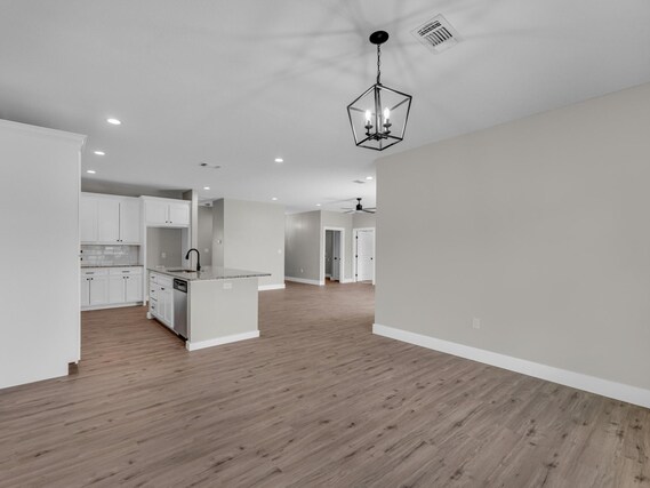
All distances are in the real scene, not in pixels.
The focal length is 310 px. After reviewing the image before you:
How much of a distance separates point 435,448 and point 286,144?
3703mm

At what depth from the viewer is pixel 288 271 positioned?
40.6 ft

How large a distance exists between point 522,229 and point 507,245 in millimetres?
225

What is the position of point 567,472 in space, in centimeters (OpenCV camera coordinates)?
(147, 139, 198)

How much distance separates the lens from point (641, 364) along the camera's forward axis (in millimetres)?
2838

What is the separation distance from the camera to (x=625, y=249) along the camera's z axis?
9.58ft

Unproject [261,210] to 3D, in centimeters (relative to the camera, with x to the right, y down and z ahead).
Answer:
(-200, -102, 959)

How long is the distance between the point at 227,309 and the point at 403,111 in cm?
330

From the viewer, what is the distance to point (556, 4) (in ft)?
6.20

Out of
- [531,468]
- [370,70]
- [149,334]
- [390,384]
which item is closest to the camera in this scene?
[531,468]

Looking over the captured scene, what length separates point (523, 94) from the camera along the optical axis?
9.72ft

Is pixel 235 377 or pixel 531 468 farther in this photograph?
pixel 235 377

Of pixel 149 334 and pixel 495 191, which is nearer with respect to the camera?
pixel 495 191

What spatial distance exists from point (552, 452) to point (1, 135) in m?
5.12

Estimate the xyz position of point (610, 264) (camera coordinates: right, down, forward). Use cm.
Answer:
(260, 19, 299)

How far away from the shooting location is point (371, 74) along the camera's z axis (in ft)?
8.57

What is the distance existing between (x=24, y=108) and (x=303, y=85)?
293cm

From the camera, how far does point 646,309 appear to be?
2.82 metres

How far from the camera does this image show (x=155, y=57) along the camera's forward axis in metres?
2.31

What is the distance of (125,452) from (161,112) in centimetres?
304

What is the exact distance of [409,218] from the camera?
451 cm

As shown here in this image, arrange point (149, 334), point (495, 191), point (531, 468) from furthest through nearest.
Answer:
point (149, 334) > point (495, 191) > point (531, 468)

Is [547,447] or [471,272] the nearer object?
[547,447]
